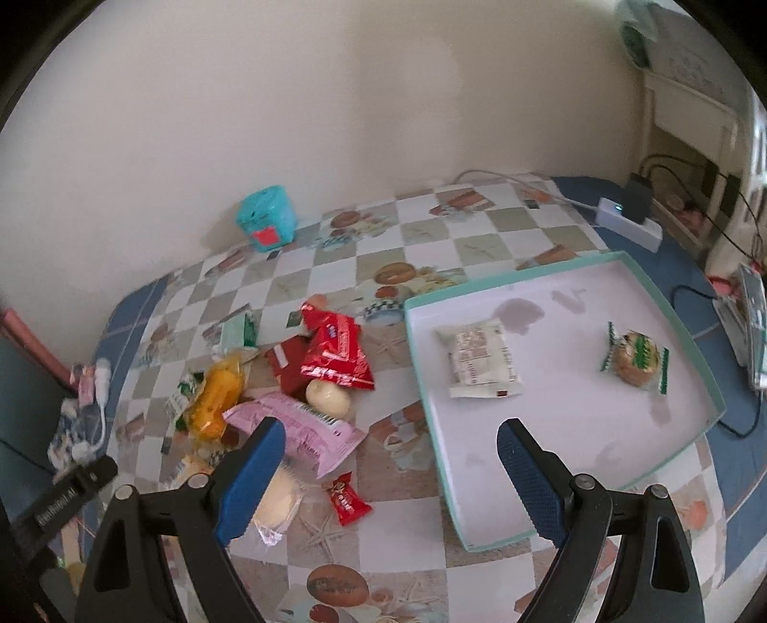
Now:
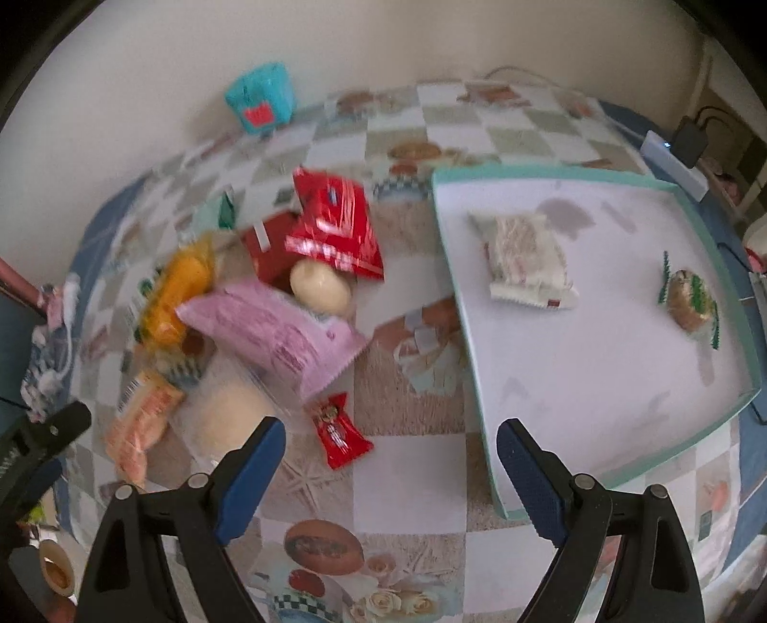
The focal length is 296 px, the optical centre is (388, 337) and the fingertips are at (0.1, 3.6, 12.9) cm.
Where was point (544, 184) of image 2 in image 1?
[499, 290]
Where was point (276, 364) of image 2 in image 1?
[300, 453]
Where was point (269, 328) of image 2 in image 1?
[294, 430]
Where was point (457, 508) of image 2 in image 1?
[437, 551]
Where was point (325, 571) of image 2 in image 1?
[339, 604]
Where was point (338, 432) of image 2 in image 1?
[346, 499]
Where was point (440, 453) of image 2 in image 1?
[421, 511]
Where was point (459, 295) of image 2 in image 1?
[427, 398]
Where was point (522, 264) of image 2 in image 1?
[474, 368]
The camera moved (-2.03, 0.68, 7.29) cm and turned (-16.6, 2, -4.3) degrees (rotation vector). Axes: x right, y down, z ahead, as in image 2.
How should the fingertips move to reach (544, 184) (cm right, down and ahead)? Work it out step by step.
In image 1: (499, 290)
Lens distortion: too large to triangulate
Estimated depth ≈ 20.3 cm
Right of the camera ≈ 13.4 cm
Down from the camera ≈ -13.2 cm
From the fingertips = (right, down, depth) − fingertips = (13.4, -13.2, 20.3) − (0.1, 3.6, 12.9) = (13.3, -16.8, 7.4) cm
Between the fingers? no
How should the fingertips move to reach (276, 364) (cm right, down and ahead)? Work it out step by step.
In image 1: (300, 453)
Lens distortion: too large to triangulate
Estimated depth ≈ 14.5 cm
Right of the camera ≈ -5.8 cm
Down from the camera ≈ 1.4 cm
From the fingertips = (right, down, depth) − fingertips = (-5.8, 1.4, 14.5) − (0.1, 3.6, 12.9) = (-5.9, -2.2, 1.6) cm
Between the fingers? no
